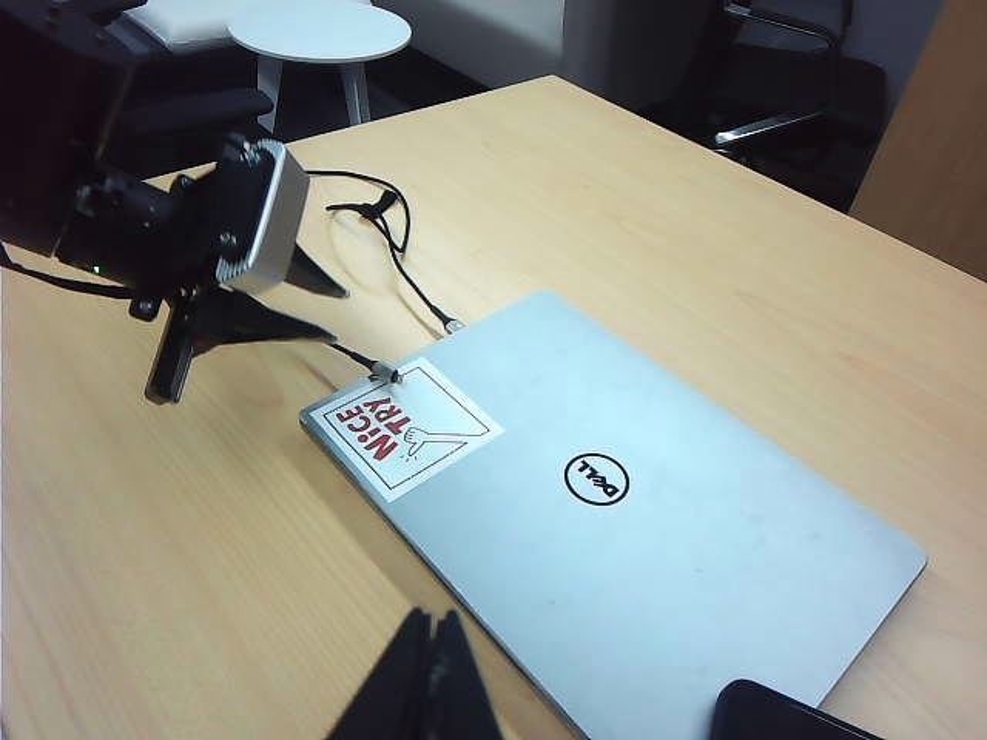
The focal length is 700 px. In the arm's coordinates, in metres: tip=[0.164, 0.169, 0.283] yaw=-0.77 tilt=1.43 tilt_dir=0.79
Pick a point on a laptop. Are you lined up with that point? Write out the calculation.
Laptop: at (648, 524)
Going straight down, the gripper lands: below the picture
Offset right in the picture ≈ 0.119 m
Offset up in the picture ≈ 0.209 m
Picture right, in the arm's axes = (cos(yaw), sin(yaw)) = (cos(-0.77), sin(-0.77)) = (0.718, -0.696)
Picture up, in the arm's axes = (-sin(yaw), cos(yaw)) = (0.696, 0.718)
Move = offset right × picture right + offset up × picture up = 0.119 × (0.718, -0.696) + 0.209 × (0.696, 0.718) = (0.231, 0.067) m
Goal = tip + move = (0.164, 0.169) + (0.231, 0.067) = (0.395, 0.236) m
Distance to move = √(0.231² + 0.067²) = 0.241 m
Lined up (within 0.02 m)? 0.241 ≥ 0.02, so no
